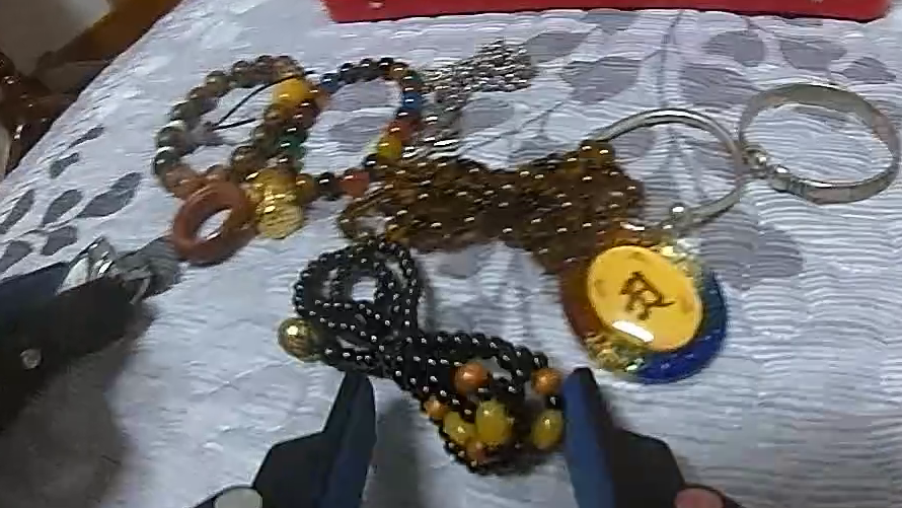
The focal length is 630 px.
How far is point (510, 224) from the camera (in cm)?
15.4
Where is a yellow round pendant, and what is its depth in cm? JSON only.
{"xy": [644, 298], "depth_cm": 12.9}
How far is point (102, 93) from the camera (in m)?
0.290
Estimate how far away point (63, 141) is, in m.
0.265
